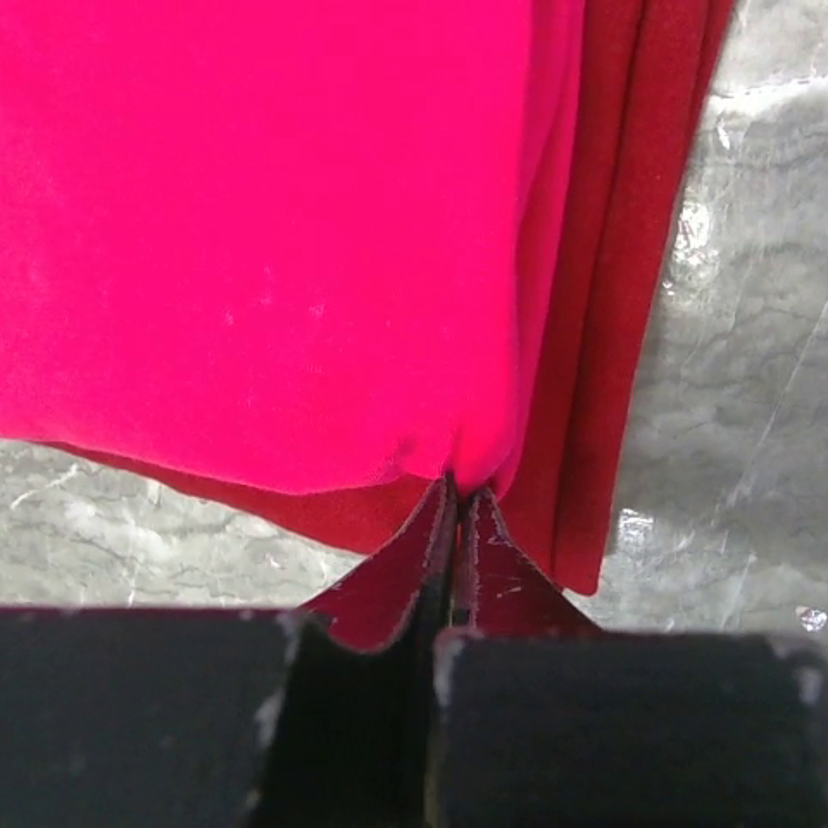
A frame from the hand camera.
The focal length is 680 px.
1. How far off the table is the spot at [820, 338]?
0.000 meters
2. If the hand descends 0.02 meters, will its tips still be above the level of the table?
Yes
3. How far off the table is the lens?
0.164 meters
